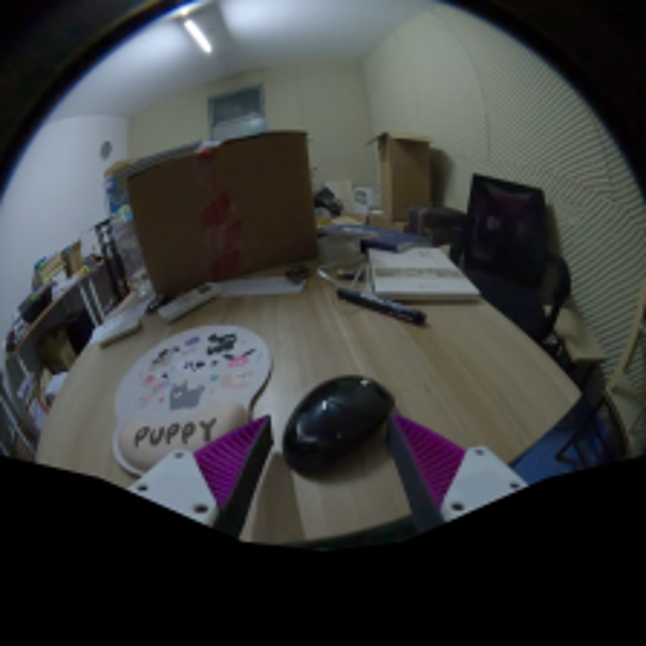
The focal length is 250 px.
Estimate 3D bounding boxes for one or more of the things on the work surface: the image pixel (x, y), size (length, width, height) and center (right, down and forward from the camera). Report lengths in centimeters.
black computer mouse: [341, 413], [9.4, 5.4, 3.4], [1.0, 8.1, 18.9] cm

